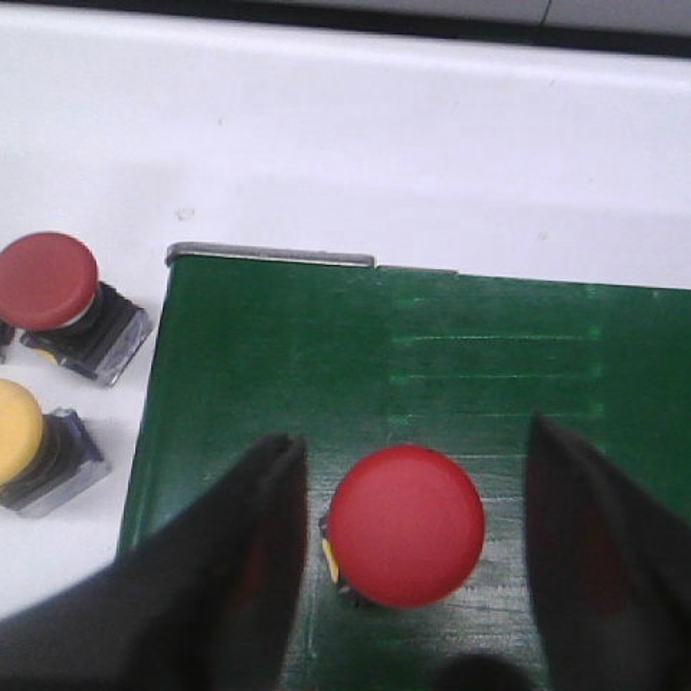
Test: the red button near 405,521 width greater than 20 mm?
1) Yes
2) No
1) Yes
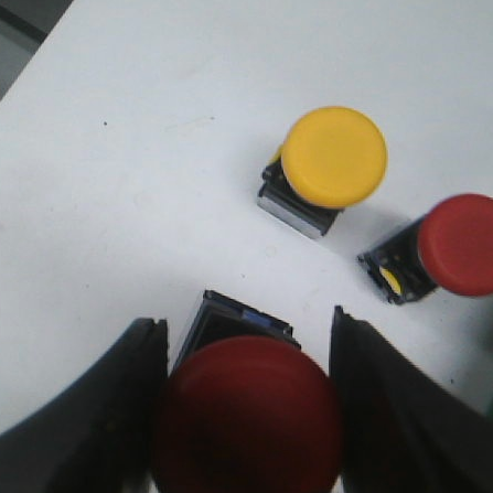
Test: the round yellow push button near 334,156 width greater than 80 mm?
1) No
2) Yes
1) No
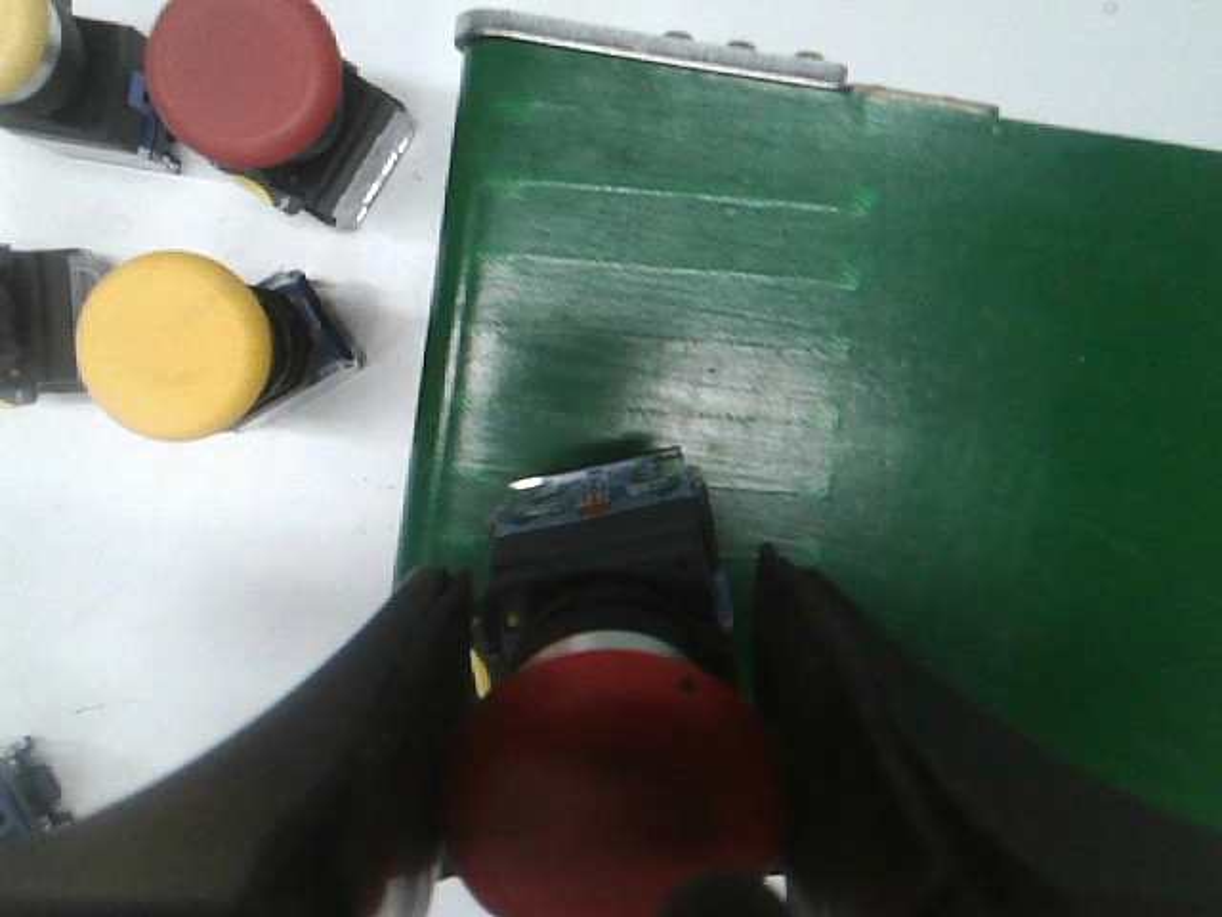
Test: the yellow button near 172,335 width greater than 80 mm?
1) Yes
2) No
2) No
